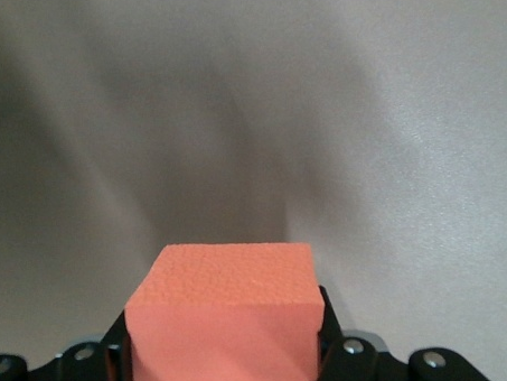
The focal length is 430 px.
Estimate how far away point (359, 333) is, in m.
0.212
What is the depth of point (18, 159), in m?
0.235
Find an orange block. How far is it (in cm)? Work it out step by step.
Position in the image: (224, 318)
Edges: (128, 328), (318, 328)
Size in pixels = 318 - 128 = 190 px
Real size ≈ 5.5 cm
Distance = focal length * real size / size in pixels = 430 * 5.5 / 190 = 12.4 cm
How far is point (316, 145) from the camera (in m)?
0.208
